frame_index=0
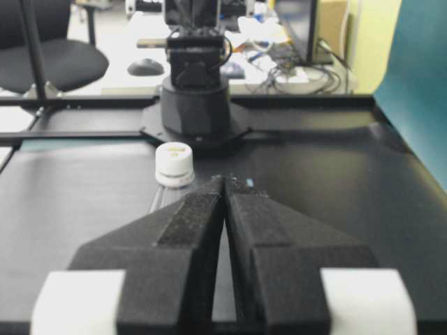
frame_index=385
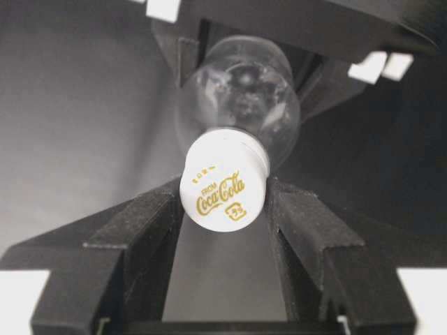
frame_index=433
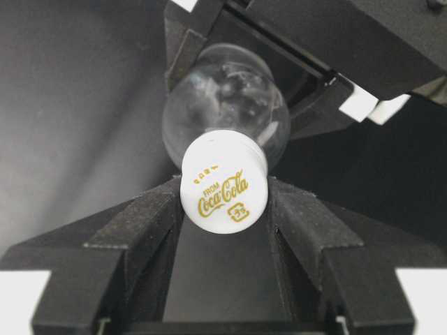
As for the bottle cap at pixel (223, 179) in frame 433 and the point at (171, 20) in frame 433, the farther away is the point at (171, 20) in frame 433.
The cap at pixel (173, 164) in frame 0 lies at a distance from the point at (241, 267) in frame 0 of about 26 centimeters.
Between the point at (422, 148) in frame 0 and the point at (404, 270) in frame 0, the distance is 30 centimeters.
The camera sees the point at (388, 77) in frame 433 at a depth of 13 centimeters.
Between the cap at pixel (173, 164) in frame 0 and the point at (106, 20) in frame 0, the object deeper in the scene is the point at (106, 20) in frame 0.
